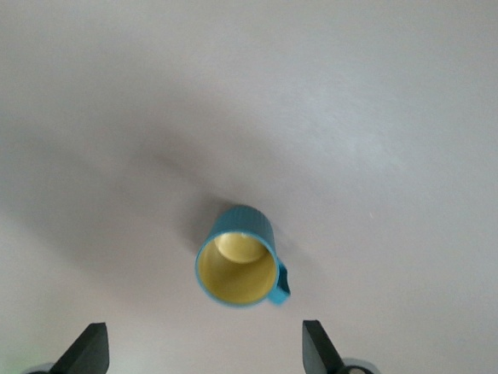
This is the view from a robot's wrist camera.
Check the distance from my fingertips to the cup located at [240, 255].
24.0 cm
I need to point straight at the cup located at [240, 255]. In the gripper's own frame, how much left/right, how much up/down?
3.0 cm right, 2.8 cm down
